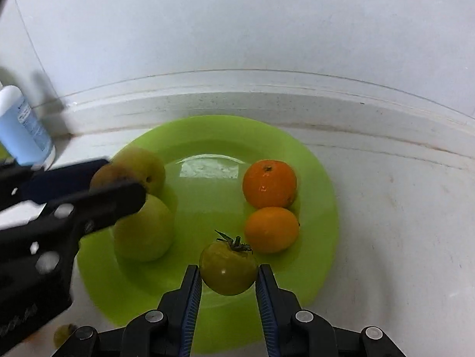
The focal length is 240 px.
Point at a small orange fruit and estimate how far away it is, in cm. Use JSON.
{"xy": [268, 183], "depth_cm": 16.8}
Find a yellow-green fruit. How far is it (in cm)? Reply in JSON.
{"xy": [142, 235], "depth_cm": 14.8}
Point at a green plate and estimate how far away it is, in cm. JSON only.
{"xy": [206, 153], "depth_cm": 23.0}
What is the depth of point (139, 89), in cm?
24.3
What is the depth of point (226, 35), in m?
0.186
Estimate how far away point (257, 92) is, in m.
0.226
